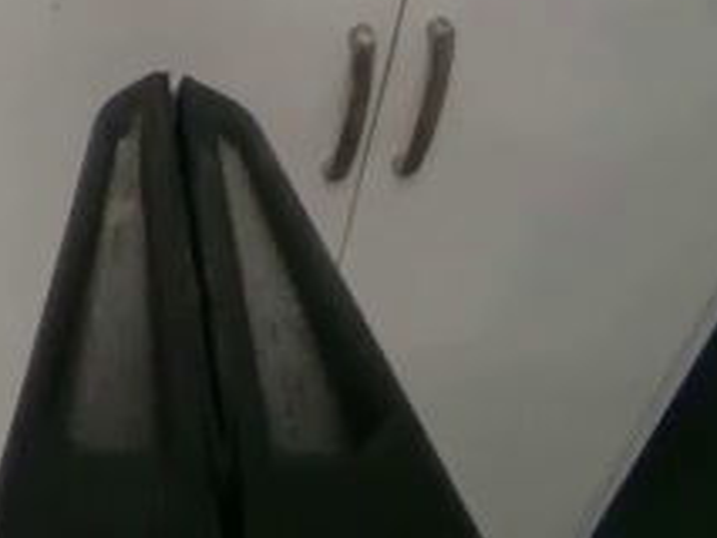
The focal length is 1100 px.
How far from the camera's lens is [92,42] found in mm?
396

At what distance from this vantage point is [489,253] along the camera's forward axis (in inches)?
22.05

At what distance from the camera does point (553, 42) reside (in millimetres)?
475

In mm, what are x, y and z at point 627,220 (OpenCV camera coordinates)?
(122, -25, 572)

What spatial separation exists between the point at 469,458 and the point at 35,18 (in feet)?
1.338

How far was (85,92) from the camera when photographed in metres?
0.411

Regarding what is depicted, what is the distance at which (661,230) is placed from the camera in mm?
585

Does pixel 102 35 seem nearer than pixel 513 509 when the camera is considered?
Yes

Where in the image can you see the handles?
(429, 99)

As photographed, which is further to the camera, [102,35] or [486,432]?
[486,432]

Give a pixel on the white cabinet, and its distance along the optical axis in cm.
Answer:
(122, 48), 40.3 cm

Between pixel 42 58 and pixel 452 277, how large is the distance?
248 millimetres

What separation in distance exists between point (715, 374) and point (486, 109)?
1.425 feet

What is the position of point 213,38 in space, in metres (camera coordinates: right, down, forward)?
(-0.055, -0.087, 0.415)

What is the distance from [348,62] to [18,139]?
13.5 cm

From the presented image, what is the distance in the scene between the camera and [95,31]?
394 millimetres

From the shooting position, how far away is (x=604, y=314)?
24.48 inches

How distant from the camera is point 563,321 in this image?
617 millimetres
